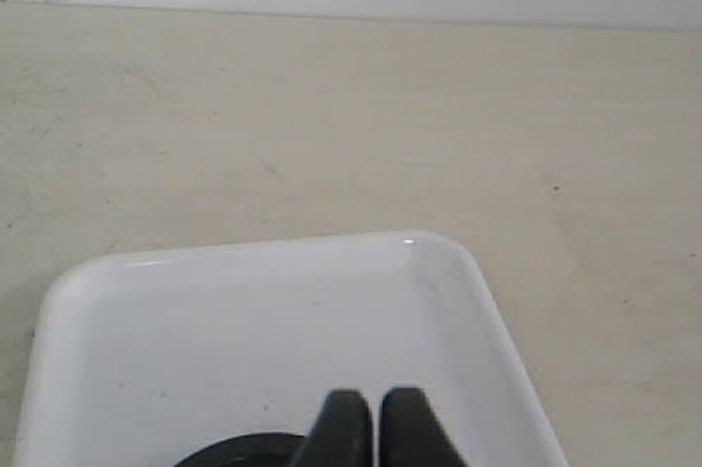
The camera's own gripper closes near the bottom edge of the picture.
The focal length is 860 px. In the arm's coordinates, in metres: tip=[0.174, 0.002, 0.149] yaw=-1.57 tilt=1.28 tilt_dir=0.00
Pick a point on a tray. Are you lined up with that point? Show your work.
Tray: pixel (246, 325)
Spot straight below the gripper: below the picture
Error right in the picture ≈ -0.052 m
Error up in the picture ≈ 0.196 m
Picture right, in the arm's axes = (cos(yaw), sin(yaw)) = (cos(-1.57), sin(-1.57)) = (0.001, -1.000)
Picture up, in the arm's axes = (-sin(yaw), cos(yaw)) = (1.000, 0.001)
Move = error right × picture right + error up × picture up = -0.052 × (0.001, -1.000) + 0.196 × (1.000, 0.001) = (0.196, 0.052) m
Goal = tip + move = (0.174, 0.002) + (0.196, 0.052) = (0.370, 0.054) m
Distance to move = √(0.196² + 0.052²) = 0.203 m
Lined up (within 0.02 m)? 0.203 ≥ 0.02, so no
